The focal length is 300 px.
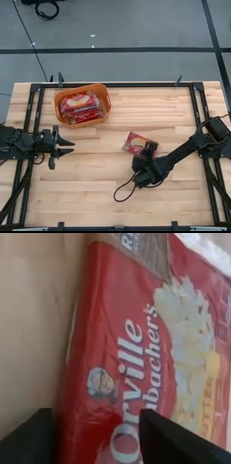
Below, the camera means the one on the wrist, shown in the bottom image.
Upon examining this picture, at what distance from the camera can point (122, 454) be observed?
10.5 centimetres

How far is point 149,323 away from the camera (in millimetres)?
122

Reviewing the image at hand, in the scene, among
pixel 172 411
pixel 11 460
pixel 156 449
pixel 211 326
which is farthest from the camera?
pixel 211 326

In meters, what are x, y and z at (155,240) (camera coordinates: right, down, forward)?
(0.016, -0.044, 0.132)

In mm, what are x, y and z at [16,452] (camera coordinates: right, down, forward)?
(-23, 25, 68)

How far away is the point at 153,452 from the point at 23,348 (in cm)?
5.4

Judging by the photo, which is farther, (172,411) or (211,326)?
(211,326)

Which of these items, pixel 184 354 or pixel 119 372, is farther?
pixel 184 354

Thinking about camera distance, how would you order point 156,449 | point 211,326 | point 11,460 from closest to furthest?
1. point 11,460
2. point 156,449
3. point 211,326

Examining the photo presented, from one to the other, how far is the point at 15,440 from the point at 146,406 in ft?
0.18

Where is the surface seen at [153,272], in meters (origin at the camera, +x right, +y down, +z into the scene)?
(0.015, -0.030, 0.128)

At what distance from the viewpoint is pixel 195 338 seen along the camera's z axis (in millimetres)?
146

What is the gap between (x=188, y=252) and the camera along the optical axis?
0.15 m

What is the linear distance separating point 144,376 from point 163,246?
0.06 metres

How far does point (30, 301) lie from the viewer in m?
0.10

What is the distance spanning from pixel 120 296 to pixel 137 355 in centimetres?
2.3

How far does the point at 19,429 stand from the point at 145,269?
78 mm

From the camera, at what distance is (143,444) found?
0.10 meters

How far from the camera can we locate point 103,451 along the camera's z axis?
0.328ft

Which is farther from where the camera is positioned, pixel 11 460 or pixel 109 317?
pixel 109 317

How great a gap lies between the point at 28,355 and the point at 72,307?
2.7cm

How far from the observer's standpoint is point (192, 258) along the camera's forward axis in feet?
0.50

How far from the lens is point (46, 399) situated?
10.5 centimetres
